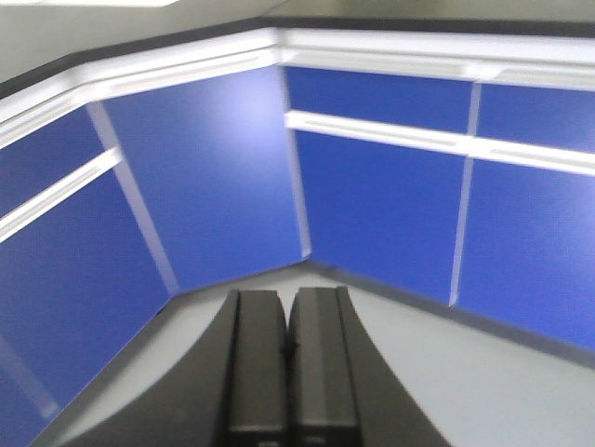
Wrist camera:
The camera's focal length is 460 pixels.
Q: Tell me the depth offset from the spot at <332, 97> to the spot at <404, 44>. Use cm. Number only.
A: -14.8
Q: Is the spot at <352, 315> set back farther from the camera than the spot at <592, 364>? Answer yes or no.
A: No
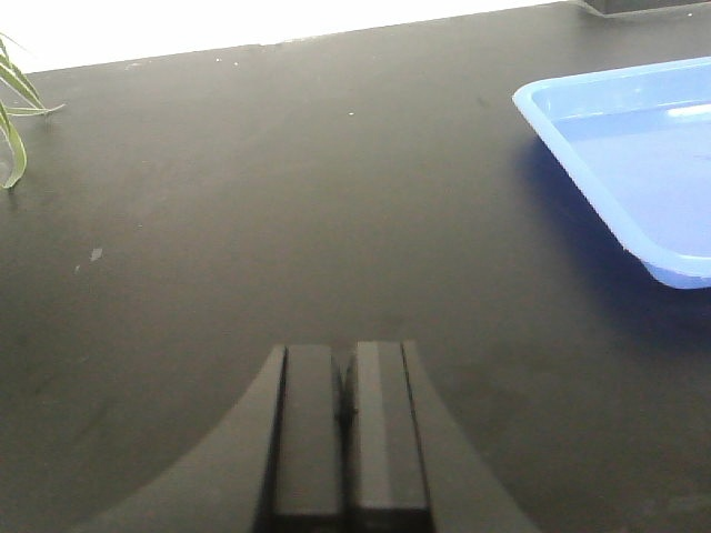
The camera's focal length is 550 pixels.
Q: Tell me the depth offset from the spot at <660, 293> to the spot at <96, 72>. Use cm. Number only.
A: 46.3
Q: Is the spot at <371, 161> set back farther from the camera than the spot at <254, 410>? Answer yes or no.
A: Yes
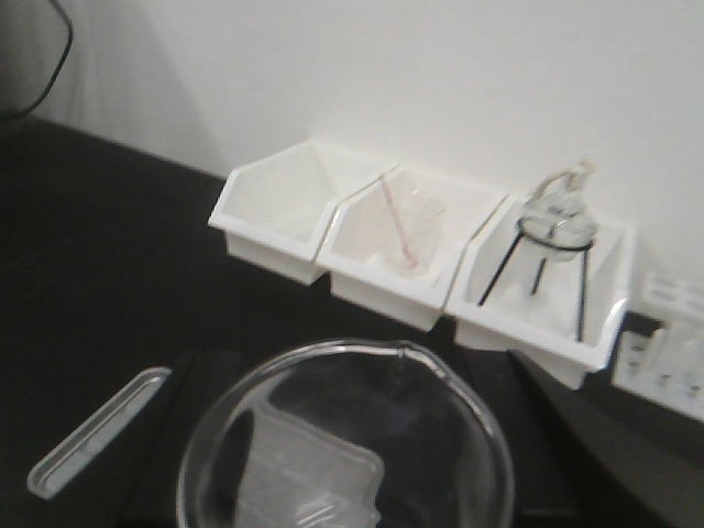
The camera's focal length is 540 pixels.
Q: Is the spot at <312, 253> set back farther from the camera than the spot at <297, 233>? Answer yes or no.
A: No
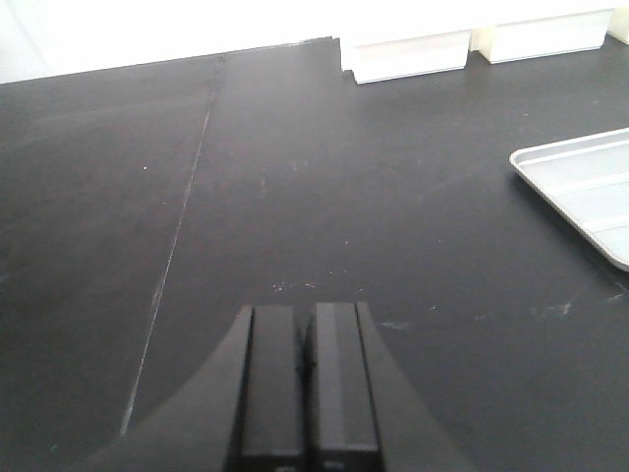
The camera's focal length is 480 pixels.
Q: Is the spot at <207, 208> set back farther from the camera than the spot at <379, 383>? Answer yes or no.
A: Yes
